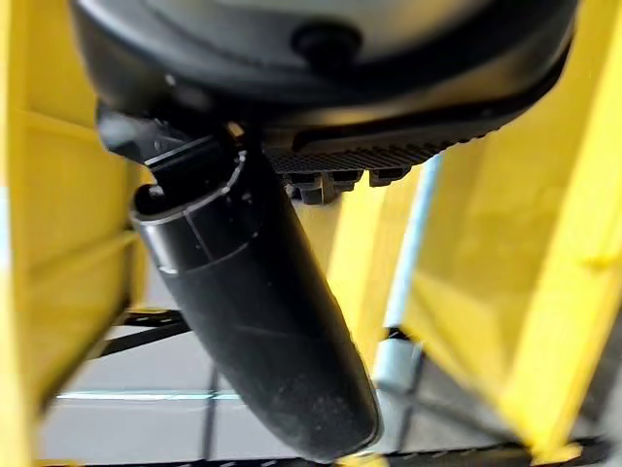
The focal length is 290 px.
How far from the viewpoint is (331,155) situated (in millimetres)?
76

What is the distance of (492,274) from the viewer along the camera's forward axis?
1.879ft

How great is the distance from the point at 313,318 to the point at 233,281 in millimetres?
21

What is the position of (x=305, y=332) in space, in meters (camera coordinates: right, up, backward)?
(-0.001, -0.021, -0.067)

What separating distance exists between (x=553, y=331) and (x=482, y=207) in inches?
10.11

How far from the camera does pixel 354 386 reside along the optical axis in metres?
0.077

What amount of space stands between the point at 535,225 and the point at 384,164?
550 mm

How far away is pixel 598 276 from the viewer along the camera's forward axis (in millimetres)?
406

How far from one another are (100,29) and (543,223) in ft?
1.998

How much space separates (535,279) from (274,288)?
580mm

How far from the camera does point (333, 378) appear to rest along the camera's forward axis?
2.86 inches

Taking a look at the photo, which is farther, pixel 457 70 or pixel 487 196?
pixel 487 196

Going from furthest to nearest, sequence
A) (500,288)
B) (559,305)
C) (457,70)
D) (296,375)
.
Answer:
1. (500,288)
2. (559,305)
3. (296,375)
4. (457,70)

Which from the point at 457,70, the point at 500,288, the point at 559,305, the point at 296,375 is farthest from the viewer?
the point at 500,288

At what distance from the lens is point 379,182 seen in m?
0.116

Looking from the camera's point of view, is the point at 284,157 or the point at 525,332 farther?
the point at 525,332

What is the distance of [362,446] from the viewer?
0.085m

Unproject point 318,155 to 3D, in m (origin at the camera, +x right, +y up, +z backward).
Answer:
(0.002, 0.022, -0.075)

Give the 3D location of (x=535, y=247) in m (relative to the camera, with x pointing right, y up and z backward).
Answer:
(0.381, -0.010, -0.495)

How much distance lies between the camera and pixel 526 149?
0.522 meters

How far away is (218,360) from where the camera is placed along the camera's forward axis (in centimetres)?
7.0

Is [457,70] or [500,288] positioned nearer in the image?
[457,70]

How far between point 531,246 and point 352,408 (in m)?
0.564
